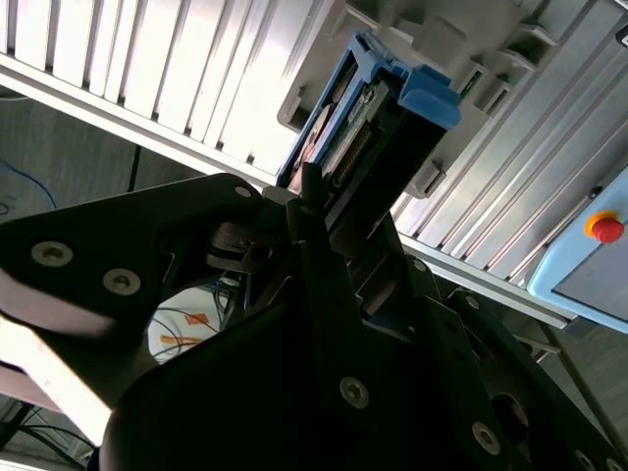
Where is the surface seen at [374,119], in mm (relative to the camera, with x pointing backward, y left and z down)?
(-129, -20, -38)

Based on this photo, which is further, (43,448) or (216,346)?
(43,448)

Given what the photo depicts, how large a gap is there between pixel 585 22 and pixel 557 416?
0.44m

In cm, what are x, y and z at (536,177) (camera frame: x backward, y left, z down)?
(-47.0, -27.2, -6.9)

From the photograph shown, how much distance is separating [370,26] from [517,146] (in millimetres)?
227

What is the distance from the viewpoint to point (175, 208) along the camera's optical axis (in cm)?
9.3

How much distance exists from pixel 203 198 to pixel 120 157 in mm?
1446

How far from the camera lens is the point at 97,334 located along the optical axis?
6.5cm

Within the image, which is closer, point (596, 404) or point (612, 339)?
point (596, 404)

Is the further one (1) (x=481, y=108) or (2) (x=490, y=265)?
(2) (x=490, y=265)

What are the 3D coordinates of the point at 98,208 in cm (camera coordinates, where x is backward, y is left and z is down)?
(-8.3, 4.6, -0.5)

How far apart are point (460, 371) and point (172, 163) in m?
1.42

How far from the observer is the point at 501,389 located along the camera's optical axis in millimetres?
101

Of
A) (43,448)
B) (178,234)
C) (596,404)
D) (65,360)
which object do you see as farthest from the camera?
(596,404)

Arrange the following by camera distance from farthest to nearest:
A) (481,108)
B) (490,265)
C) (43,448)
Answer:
(43,448) > (490,265) > (481,108)

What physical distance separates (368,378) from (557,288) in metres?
0.55

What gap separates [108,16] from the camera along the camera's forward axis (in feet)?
1.29

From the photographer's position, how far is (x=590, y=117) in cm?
43.0

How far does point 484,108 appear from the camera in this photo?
0.40m

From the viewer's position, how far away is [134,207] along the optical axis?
0.286ft

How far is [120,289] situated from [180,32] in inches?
16.11

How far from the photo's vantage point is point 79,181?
1.42m

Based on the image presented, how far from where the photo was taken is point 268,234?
110mm
